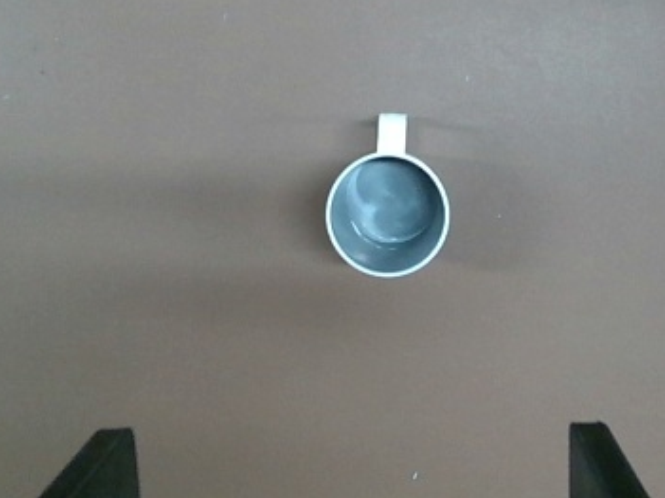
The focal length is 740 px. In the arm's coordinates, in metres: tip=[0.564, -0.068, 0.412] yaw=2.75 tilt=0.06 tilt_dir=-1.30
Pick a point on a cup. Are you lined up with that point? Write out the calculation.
Cup: at (389, 205)
Spot straight below the gripper: (403, 209)
Error right in the image ≈ -0.011 m
Error up in the image ≈ 0.003 m
Image right, in the arm's axes = (cos(yaw), sin(yaw)) = (cos(2.75), sin(2.75)) = (-0.924, 0.382)
Image up, in the arm's axes = (-sin(yaw), cos(yaw)) = (-0.382, -0.924)
Move = error right · image right + error up · image up = -0.011 · (-0.924, 0.382) + 0.003 · (-0.382, -0.924) = (0.009, -0.007) m
New position = tip + move = (0.564, -0.068) + (0.009, -0.007) = (0.573, -0.075) m
Distance to move = √(0.009² + (-0.007)²) = 0.011 m
Lined up (within 0.02 m)? 0.011 < 0.02, so yes
